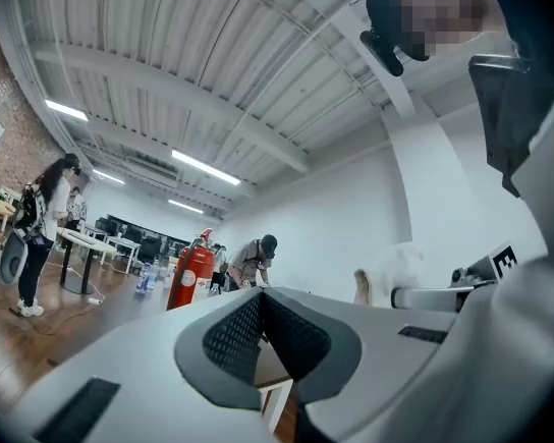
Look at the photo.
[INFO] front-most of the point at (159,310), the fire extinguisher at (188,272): the fire extinguisher at (188,272)
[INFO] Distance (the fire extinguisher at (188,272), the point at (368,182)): 2.14 metres
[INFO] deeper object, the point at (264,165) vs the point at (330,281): the point at (264,165)
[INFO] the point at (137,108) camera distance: 1.61 metres
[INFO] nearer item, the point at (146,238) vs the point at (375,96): the point at (375,96)
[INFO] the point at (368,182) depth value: 1.83 metres
